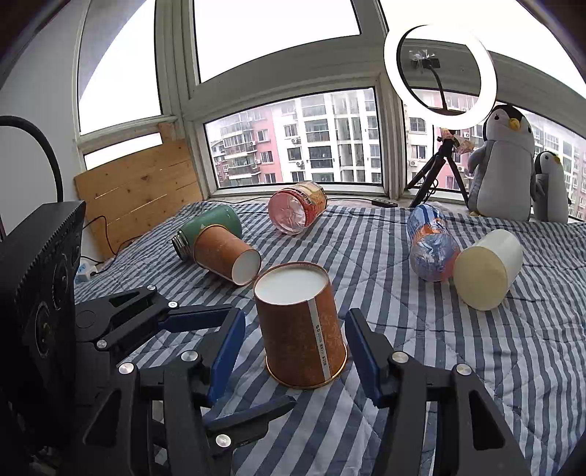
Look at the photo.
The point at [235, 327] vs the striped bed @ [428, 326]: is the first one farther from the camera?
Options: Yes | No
No
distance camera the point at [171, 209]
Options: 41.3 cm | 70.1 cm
70.1 cm
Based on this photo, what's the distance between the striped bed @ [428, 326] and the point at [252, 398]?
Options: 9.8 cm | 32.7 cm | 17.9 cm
17.9 cm
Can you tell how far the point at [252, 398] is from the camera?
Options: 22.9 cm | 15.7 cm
15.7 cm
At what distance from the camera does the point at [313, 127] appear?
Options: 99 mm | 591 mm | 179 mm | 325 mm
591 mm
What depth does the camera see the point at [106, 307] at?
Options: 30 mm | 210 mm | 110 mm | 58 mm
110 mm
